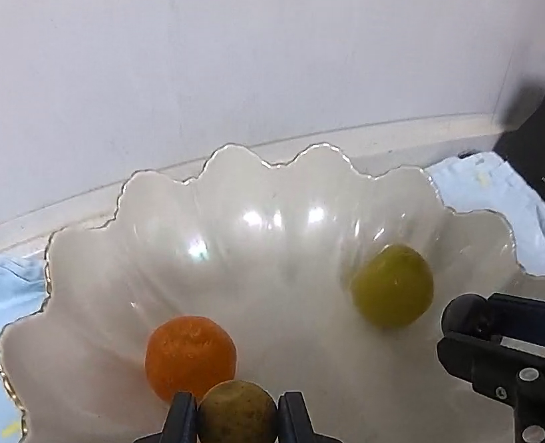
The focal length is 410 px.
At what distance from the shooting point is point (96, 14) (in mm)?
174

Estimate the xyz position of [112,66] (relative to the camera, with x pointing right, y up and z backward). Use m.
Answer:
(-0.082, 0.086, -0.197)

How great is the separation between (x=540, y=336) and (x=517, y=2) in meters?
0.371

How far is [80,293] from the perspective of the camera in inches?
7.17

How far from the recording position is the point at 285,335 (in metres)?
0.224

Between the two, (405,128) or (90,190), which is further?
(405,128)

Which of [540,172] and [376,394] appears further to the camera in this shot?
[540,172]

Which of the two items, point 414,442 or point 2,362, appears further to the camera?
point 414,442

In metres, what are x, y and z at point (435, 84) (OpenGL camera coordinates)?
(0.151, 0.132, -0.346)

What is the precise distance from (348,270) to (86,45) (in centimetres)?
20.2

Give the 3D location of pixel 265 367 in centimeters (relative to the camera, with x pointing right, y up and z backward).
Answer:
(-0.3, -7.7, -20.7)

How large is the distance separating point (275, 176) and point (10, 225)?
0.169 metres

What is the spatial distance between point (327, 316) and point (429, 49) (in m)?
0.243

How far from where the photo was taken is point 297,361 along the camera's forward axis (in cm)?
21.3

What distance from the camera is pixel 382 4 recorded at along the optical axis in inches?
10.33

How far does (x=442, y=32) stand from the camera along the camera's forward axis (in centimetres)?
30.9

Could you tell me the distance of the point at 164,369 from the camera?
0.170 meters

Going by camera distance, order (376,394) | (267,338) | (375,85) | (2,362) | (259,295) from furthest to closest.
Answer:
(375,85) → (259,295) → (267,338) → (376,394) → (2,362)

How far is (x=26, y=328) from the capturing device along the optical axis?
14.6cm

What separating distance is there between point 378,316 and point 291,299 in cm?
5.4

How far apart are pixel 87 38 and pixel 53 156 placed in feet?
0.228

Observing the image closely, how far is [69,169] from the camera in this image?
21.7 centimetres

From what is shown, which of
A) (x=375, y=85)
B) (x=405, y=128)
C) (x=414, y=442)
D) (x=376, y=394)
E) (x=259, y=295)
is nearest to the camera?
(x=414, y=442)
